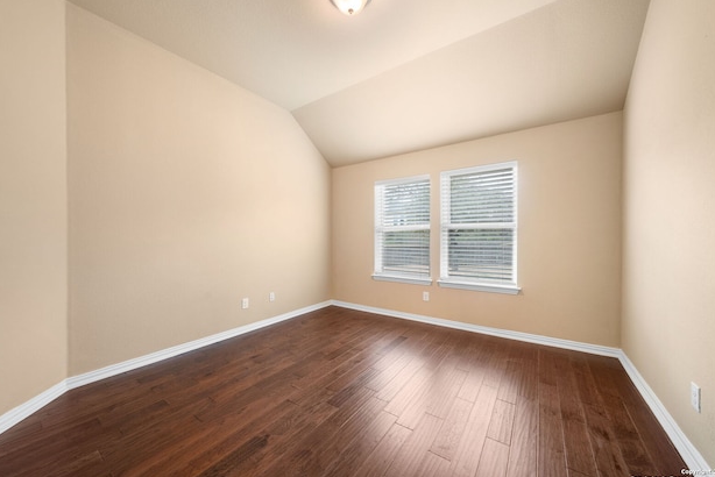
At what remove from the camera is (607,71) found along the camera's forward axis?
2170 mm

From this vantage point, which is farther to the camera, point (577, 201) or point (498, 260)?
point (498, 260)

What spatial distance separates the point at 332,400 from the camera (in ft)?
6.04

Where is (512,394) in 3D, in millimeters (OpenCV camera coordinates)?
(1154, 1160, 1906)

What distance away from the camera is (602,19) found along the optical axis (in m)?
1.87

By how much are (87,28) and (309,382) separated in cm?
335

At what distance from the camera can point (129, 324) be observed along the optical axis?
2.26m

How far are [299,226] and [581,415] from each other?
350 centimetres

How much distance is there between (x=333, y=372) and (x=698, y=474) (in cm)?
208

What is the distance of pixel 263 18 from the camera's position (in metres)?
2.04

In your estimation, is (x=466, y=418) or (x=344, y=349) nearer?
(x=466, y=418)

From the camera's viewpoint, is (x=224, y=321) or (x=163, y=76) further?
(x=224, y=321)

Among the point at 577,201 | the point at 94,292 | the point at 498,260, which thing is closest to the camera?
the point at 94,292

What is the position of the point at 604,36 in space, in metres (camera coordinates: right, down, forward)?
(1.94, -1.58, 1.96)

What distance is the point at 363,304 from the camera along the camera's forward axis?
13.6 feet

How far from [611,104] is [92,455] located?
4670 millimetres

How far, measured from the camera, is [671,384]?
1.53 m

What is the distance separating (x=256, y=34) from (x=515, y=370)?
374 centimetres

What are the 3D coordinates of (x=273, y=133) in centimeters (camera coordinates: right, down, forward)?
(-115, -144, 343)

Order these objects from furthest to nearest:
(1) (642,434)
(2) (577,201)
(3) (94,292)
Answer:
(2) (577,201) > (3) (94,292) > (1) (642,434)

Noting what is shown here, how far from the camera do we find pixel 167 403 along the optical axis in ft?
6.00

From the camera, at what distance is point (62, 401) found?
71.6 inches

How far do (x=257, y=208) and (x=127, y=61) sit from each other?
176cm
